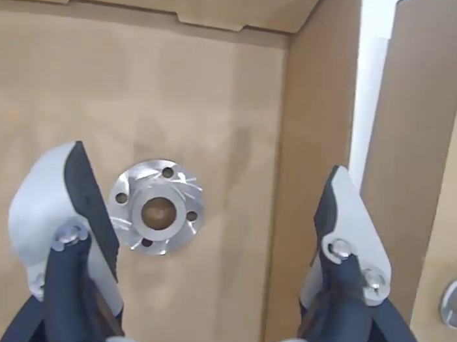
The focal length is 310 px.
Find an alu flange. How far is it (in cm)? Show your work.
Location: (158, 213)
Endpoints: (136, 164), (178, 248)
Size in pixels = √((178 - 136)² + (248 - 164)²) = 94 px
True size ≈ 5.7 cm
Distance from the camera = focal length · true size / size in pixels = 310 · 5.7 / 94 = 18.8 cm
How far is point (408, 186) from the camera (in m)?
0.19
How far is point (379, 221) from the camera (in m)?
0.20
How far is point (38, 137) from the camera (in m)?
0.18
